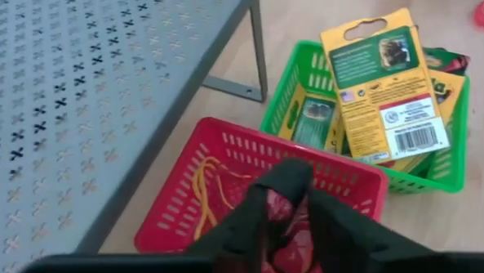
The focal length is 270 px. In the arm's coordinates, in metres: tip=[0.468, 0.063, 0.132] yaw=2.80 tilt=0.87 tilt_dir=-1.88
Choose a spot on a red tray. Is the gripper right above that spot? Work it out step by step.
Red tray: at (176, 203)
Going straight down, the gripper lands at: (287, 195)
Offset right in the image: about -0.082 m
Offset up in the image: about 0.029 m, ignoring height (the point only appears below the landing spot because of the viewpoint)
Image right, in the arm's axes = (cos(yaw), sin(yaw)) = (cos(2.80), sin(2.80)) = (-0.942, 0.335)
Image up, in the arm's axes = (-sin(yaw), cos(yaw)) = (-0.335, -0.942)
Move = offset right * image right + offset up * image up = -0.082 * (-0.942, 0.335) + 0.029 * (-0.335, -0.942) = (0.068, -0.055) m
Target = tip + move = (0.468, 0.063) + (0.068, -0.055) = (0.536, 0.008) m
Length of the move = sqrt(0.068^2 + (-0.055)^2) = 0.087 m
Lined up (within 0.02 m)? 0.087 >= 0.02, so no
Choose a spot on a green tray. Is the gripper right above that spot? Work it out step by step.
Green tray: at (445, 167)
Going straight down, the gripper lands at: (287, 195)
Offset right in the image: about 0.124 m
Offset up in the image: about 0.048 m
Image right, in the arm's axes = (cos(yaw), sin(yaw)) = (cos(2.80), sin(2.80)) = (-0.942, 0.335)
Image up, in the arm's axes = (-sin(yaw), cos(yaw)) = (-0.335, -0.942)
Move = offset right * image right + offset up * image up = 0.124 * (-0.942, 0.335) + 0.048 * (-0.335, -0.942) = (-0.133, -0.004) m
Target = tip + move = (0.468, 0.063) + (-0.133, -0.004) = (0.335, 0.059) m
Length of the move = sqrt((-0.133)^2 + (-0.004)^2) = 0.133 m
Lined up (within 0.02 m)? 0.133 >= 0.02, so no
